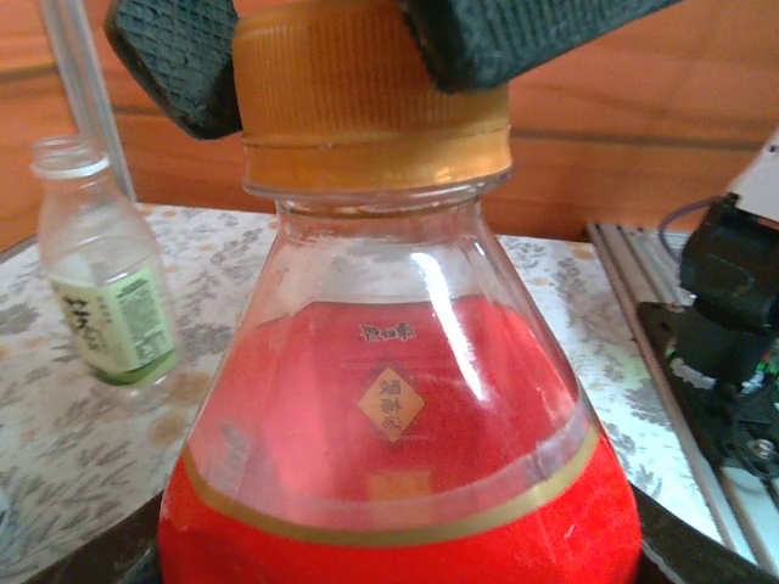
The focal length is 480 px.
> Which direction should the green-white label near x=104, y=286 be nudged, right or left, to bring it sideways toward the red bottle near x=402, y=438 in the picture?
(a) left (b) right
(b)
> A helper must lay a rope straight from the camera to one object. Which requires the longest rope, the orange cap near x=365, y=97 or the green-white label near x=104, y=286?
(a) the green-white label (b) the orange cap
(a)
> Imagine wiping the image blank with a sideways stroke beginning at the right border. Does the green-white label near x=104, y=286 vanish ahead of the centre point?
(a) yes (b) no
(b)
